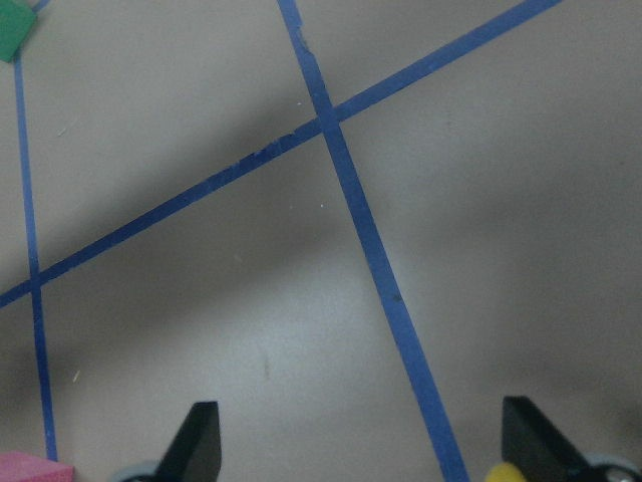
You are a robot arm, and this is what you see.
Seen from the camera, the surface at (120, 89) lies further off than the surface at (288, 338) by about 9.1 cm.
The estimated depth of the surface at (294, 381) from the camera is 22.6 cm.
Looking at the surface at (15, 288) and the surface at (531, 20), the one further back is the surface at (15, 288).
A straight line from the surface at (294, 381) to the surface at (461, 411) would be 7.9 cm long.
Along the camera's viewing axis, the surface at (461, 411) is 19.2 cm out.
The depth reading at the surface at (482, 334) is 19.4 cm.
